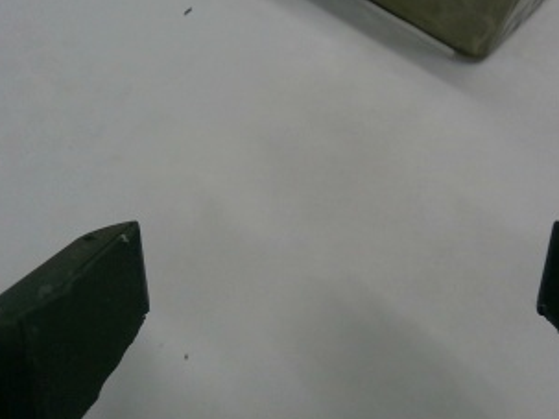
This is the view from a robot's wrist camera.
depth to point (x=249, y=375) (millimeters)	131
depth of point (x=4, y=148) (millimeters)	177
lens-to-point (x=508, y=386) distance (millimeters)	126
